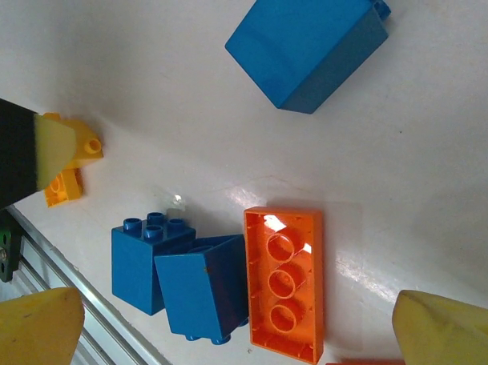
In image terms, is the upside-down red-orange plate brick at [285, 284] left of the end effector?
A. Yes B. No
B
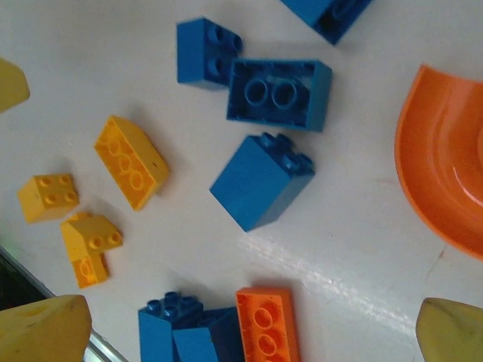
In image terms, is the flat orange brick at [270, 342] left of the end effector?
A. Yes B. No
B
